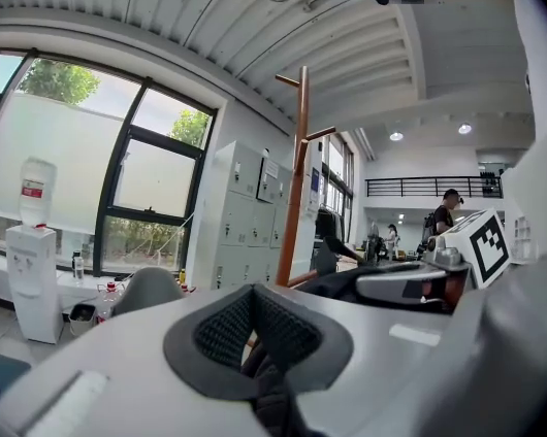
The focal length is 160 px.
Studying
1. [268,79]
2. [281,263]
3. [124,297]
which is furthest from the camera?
[268,79]

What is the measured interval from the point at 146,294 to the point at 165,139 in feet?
5.063

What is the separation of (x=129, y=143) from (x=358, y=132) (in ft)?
23.967

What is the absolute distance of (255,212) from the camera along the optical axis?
4.735ft

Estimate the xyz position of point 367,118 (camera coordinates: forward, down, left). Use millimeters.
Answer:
(1748, -1337, -1321)

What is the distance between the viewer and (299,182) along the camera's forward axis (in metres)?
0.386

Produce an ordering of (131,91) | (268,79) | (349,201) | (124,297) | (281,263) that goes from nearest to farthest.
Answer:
(281,263), (124,297), (131,91), (268,79), (349,201)

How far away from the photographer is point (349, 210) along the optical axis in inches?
258.27

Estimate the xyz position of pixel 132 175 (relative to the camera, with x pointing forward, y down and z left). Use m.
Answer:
(1.177, -0.427, 1.421)

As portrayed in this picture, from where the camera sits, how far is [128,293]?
635mm

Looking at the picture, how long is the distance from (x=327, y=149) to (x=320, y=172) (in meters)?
1.645

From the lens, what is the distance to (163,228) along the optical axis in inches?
58.91

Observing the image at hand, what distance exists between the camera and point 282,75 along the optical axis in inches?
59.08

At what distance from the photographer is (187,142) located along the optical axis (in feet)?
5.231

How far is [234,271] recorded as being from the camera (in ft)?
4.325

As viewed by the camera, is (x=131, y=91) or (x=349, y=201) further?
(x=349, y=201)

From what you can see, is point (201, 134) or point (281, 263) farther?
point (201, 134)

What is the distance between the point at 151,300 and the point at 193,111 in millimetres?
2113

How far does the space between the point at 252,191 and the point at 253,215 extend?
0.753 feet

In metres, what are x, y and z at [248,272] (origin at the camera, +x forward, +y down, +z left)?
(1.434, 0.520, 0.234)

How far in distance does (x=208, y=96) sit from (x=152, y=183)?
127.7 cm

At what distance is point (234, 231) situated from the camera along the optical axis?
50.59 inches

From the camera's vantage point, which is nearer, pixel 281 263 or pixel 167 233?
pixel 281 263
